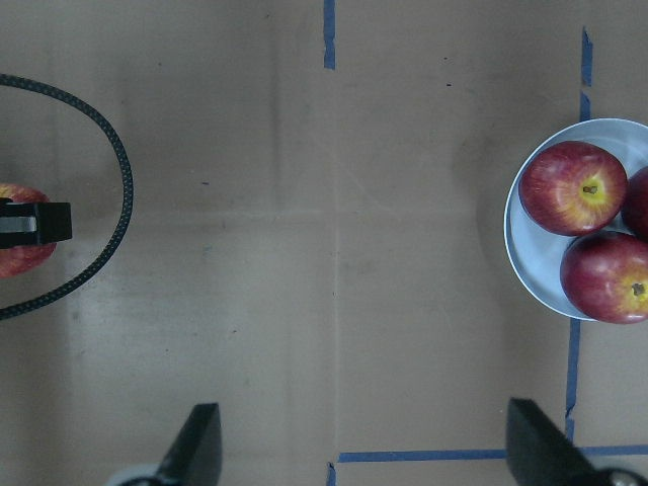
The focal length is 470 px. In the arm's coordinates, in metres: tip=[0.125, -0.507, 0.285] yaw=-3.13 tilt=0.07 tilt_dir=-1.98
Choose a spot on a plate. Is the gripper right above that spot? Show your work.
Plate: at (534, 248)
Where the gripper would land: (333, 294)
Gap right in the picture ~ 0.186 m
Gap up in the picture ~ 0.040 m
Picture right, in the arm's axes = (cos(yaw), sin(yaw)) = (cos(-3.13), sin(-3.13)) = (-1.000, -0.012)
Picture up, in the arm's axes = (-sin(yaw), cos(yaw)) = (0.012, -1.000)
Move = gap right * picture right + gap up * picture up = 0.186 * (-1.000, -0.012) + 0.040 * (0.012, -1.000) = (-0.186, -0.042) m
Target = tip + move = (0.125, -0.507) + (-0.186, -0.042) = (-0.061, -0.549) m
Length of the move = sqrt((-0.186)**2 + (-0.042)**2) = 0.191 m
Lined up (within 0.02 m)? 0.191 >= 0.02, so no
